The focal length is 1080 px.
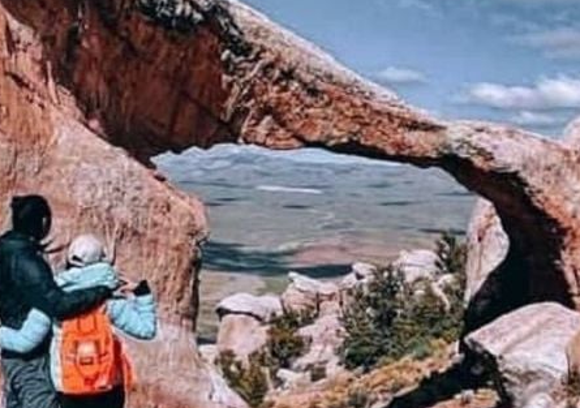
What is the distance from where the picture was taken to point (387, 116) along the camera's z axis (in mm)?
21746

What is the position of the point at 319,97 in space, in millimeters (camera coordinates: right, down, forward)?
(579, -2061, 20646)

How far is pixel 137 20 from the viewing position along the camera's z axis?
16669mm

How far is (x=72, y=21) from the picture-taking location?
15.2m

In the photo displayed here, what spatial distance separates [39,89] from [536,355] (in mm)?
12519

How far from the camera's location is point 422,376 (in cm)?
2880

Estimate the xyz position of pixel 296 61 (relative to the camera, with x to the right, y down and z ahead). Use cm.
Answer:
(12, -266, 2001)

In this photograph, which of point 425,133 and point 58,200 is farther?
point 425,133

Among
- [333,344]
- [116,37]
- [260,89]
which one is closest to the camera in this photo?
[116,37]

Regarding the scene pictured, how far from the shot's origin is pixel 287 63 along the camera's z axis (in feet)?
65.1

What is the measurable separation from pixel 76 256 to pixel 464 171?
17.8 meters

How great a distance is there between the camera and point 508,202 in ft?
81.7

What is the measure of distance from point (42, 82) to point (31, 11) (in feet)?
3.21

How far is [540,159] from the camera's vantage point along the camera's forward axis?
79.3 feet

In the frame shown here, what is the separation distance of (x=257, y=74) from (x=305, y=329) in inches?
1185

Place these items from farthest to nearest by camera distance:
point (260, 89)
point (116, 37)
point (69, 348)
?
point (260, 89)
point (116, 37)
point (69, 348)

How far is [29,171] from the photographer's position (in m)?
13.3

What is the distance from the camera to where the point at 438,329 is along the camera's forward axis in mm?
37958

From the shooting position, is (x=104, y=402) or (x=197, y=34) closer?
(x=104, y=402)

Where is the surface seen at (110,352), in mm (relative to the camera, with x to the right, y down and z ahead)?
(-1106, 912, 6758)

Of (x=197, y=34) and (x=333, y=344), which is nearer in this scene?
(x=197, y=34)

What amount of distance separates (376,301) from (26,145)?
30.5 meters

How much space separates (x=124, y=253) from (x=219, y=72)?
17.1 ft
